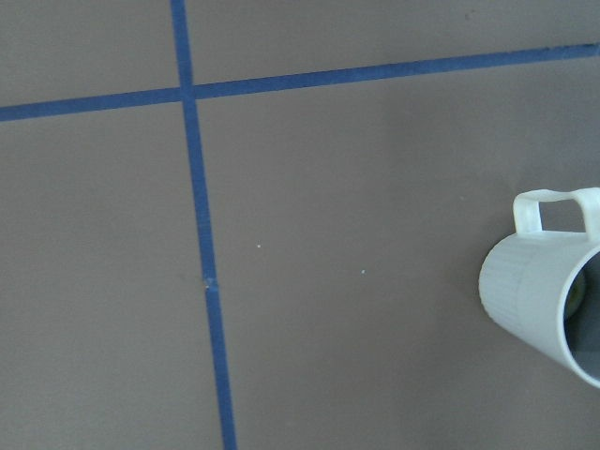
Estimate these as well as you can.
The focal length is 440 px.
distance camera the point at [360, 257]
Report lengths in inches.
12.6 inches
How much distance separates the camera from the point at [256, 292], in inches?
12.4 inches
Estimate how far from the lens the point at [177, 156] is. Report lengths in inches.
12.1 inches
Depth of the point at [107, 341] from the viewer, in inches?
12.2 inches
